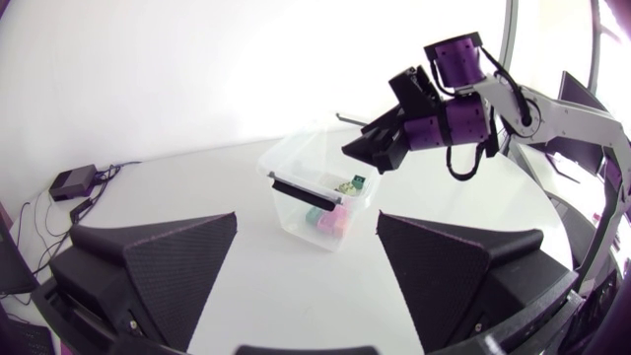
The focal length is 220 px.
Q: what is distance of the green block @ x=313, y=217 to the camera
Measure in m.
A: Looks like 0.452 m.
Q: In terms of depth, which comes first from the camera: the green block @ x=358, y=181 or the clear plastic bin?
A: The clear plastic bin is closest.
